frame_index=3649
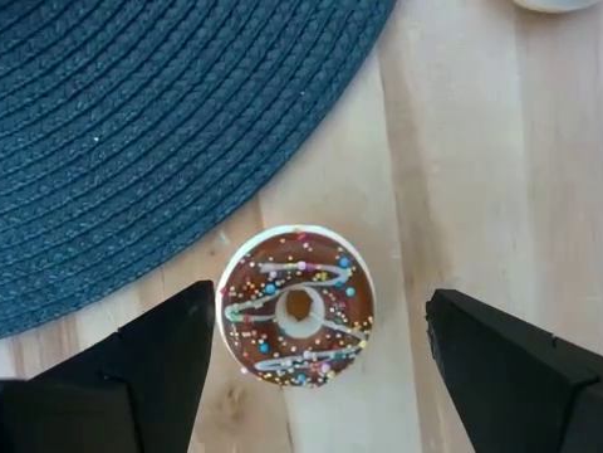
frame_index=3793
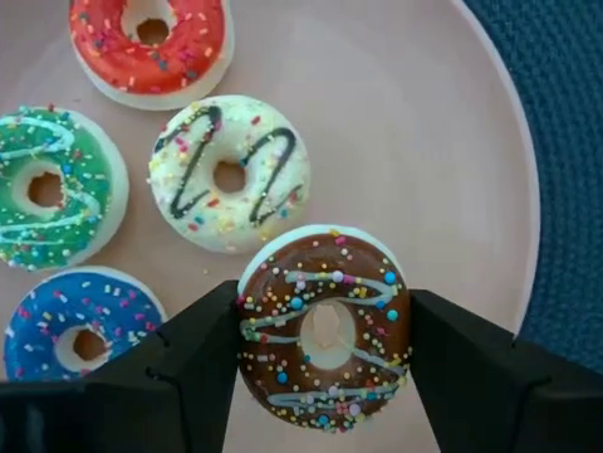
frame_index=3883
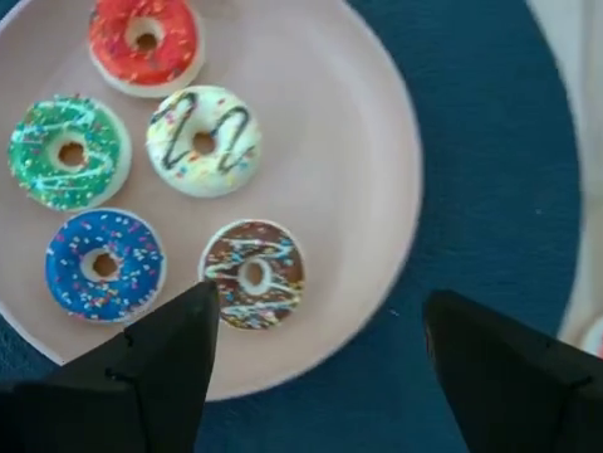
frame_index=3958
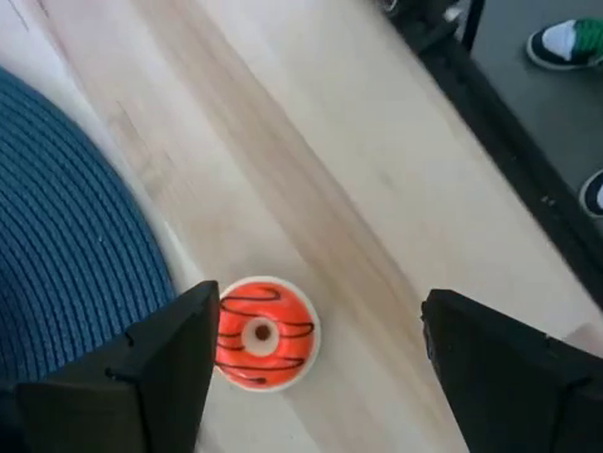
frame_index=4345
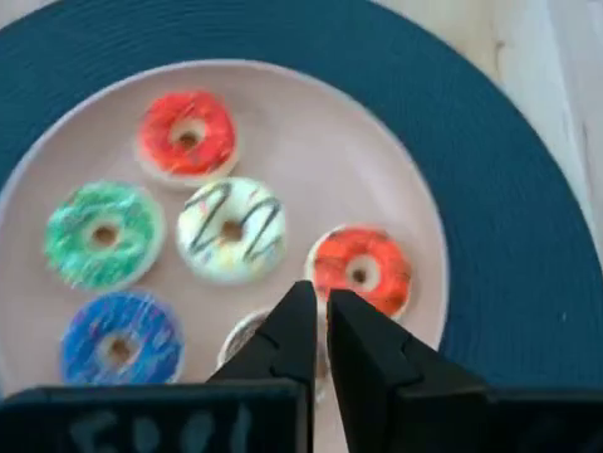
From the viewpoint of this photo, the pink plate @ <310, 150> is 21.3 cm away.
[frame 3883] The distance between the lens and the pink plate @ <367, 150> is 19.3 cm.
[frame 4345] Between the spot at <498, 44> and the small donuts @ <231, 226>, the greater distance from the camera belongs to the spot at <498, 44>.
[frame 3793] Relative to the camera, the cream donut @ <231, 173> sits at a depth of 12.8 cm.
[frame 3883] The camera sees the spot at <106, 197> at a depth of 16.6 cm.
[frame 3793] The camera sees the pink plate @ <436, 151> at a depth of 14.1 cm.
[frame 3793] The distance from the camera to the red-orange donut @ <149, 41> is 12.5 cm.
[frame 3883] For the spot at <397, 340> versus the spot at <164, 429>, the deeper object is the spot at <397, 340>.
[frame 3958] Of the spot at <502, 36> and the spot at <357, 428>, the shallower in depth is the spot at <357, 428>.
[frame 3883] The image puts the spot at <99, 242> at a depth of 16.2 cm.
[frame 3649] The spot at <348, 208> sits 13.3 cm from the camera.
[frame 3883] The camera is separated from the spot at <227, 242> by 17.2 cm.
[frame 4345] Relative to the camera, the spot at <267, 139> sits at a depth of 21.2 cm.
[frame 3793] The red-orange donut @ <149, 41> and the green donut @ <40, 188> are 5.6 cm apart.
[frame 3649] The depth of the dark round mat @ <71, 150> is 11.5 cm.
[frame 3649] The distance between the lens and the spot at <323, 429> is 14.0 cm.
